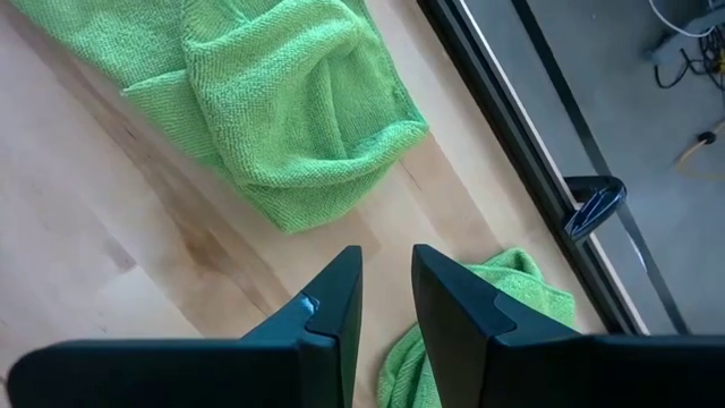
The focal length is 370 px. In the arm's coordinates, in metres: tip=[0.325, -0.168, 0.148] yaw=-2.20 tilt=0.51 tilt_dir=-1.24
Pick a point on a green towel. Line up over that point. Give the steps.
Green towel: at (261, 77)
Going straight down, the gripper lands at: (307, 240)
Offset right in the picture ≈ -0.035 m
Offset up in the picture ≈ 0.094 m
Picture right, in the arm's axes = (cos(yaw), sin(yaw)) = (cos(-2.20), sin(-2.20)) = (-0.589, -0.808)
Picture up, in the arm's axes = (-sin(yaw), cos(yaw)) = (0.808, -0.589)
Move = offset right × picture right + offset up × picture up = -0.035 × (-0.589, -0.808) + 0.094 × (0.808, -0.589) = (0.097, -0.027) m
Goal = tip + move = (0.325, -0.168) + (0.097, -0.027) = (0.422, -0.195) m
Length of the move = √(0.097² + (-0.027)²) = 0.101 m
Lined up to begin with (within 0.02 m)? 0.101 ≥ 0.02, so no
